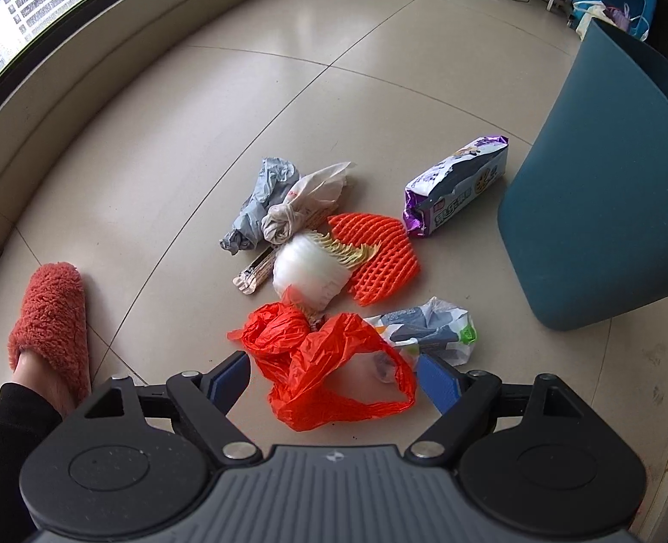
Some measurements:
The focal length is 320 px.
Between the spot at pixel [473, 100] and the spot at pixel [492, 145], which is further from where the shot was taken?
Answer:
The spot at pixel [473, 100] is the more distant one.
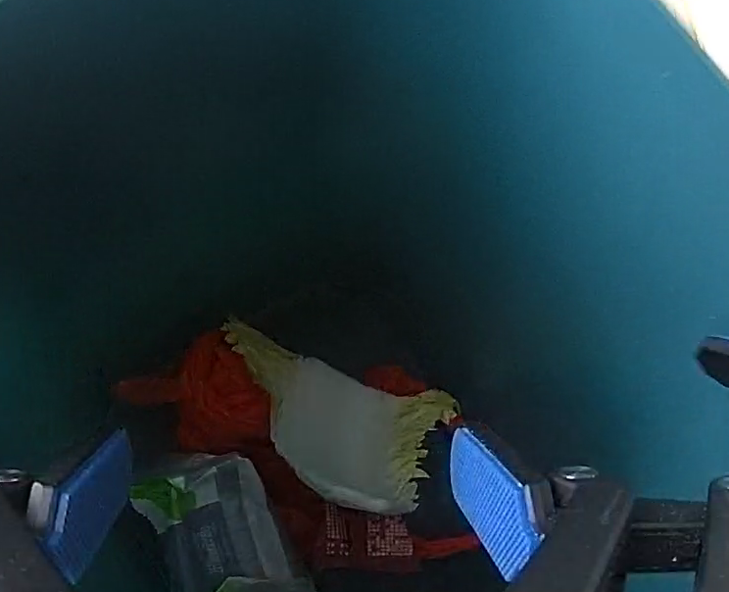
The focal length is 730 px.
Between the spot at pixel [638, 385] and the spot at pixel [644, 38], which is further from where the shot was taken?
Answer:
The spot at pixel [638, 385] is the more distant one.
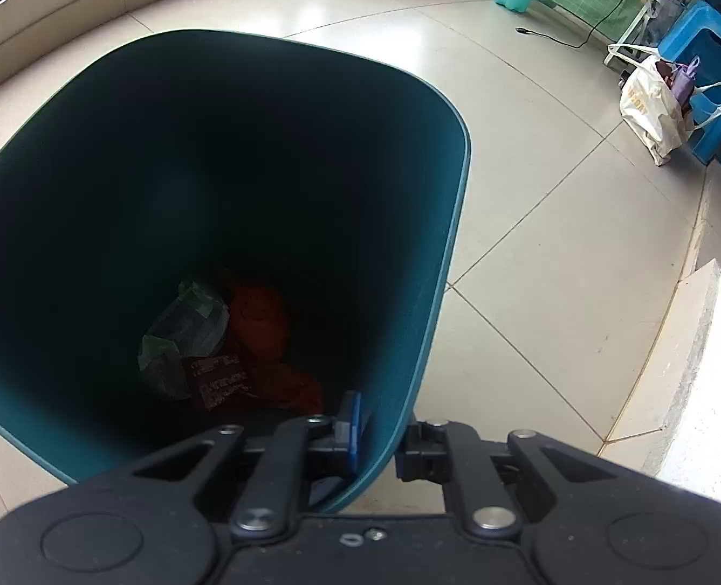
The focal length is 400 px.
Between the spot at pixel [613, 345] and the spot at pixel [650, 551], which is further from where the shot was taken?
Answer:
The spot at pixel [613, 345] is the more distant one.
